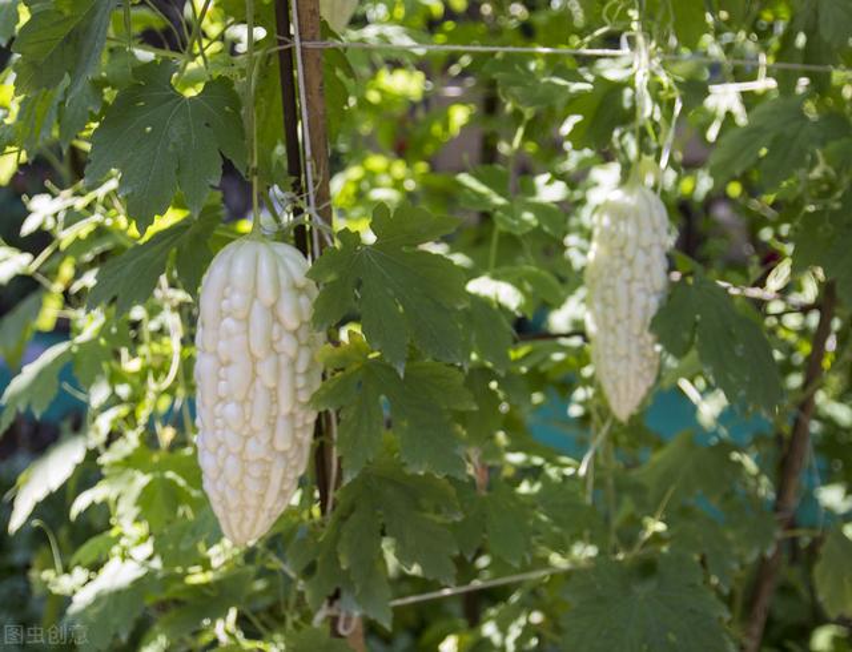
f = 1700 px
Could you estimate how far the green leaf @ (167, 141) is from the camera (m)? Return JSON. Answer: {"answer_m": 0.993}
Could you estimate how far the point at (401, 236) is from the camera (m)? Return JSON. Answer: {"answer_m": 1.028}
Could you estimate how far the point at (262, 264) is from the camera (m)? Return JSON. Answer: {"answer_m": 0.983}
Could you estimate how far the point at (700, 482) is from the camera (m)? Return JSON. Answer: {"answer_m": 1.483}
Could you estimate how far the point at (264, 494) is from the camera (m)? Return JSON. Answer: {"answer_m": 1.000}
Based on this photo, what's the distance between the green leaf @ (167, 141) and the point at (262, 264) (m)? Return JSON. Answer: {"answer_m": 0.092}
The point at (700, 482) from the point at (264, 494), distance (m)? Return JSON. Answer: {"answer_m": 0.590}
